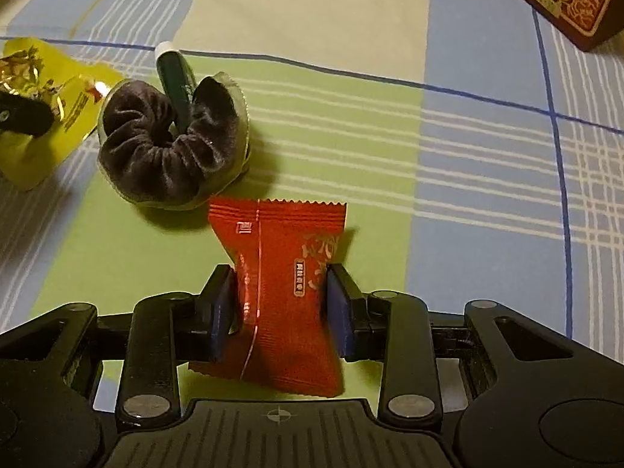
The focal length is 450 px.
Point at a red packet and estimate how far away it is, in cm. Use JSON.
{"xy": [280, 244], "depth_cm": 13.5}
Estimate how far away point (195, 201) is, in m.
0.180
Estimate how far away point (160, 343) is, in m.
0.075
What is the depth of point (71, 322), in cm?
8.0
